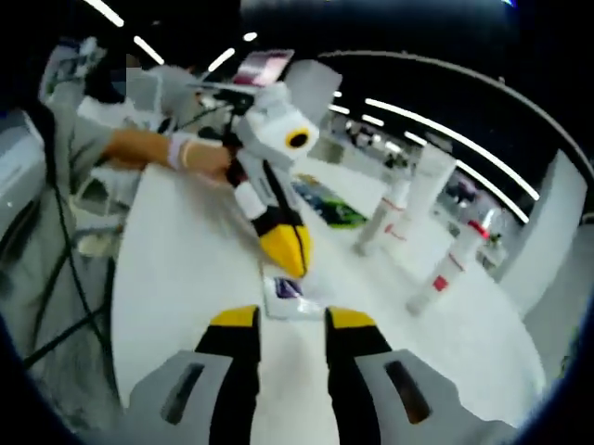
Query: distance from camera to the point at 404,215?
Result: 10.7 inches
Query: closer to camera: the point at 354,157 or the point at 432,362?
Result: the point at 432,362
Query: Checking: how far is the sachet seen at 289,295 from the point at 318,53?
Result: 196.9 inches
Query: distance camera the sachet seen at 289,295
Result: 6.6 inches
